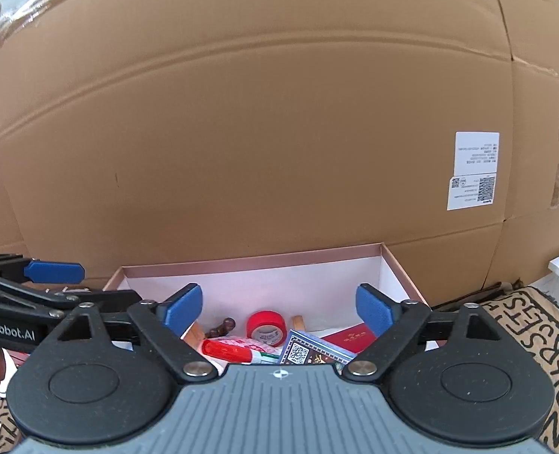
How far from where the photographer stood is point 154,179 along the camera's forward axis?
256 millimetres

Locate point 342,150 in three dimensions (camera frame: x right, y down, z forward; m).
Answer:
(0.060, -0.072, 0.252)

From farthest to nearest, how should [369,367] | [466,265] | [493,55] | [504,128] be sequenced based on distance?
[466,265] → [504,128] → [493,55] → [369,367]

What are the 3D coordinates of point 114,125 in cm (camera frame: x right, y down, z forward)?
(-16.5, -10.0, 23.1)

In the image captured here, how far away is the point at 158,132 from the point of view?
0.237 m

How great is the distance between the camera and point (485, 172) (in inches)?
10.45

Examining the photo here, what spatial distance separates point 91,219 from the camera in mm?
271

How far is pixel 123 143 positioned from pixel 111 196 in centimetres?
6.1

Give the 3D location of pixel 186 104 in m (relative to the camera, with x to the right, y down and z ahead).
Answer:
(-0.085, -0.111, 0.228)

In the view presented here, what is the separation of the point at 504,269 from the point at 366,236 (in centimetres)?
27.6

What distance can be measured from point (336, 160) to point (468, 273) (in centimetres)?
26.2

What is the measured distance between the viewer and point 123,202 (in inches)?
10.40

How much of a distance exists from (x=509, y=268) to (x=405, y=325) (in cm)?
43.2

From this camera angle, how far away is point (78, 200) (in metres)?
0.260

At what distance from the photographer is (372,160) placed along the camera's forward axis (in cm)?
25.7

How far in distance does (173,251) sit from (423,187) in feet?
0.914

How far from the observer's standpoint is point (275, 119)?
0.783ft

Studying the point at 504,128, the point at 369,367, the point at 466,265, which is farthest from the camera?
the point at 466,265

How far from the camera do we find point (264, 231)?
28.4 cm

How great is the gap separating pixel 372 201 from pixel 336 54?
5.89 inches

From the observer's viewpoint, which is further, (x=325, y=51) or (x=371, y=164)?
(x=371, y=164)

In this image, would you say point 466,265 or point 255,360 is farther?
point 466,265

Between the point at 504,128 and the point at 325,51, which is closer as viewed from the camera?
the point at 325,51
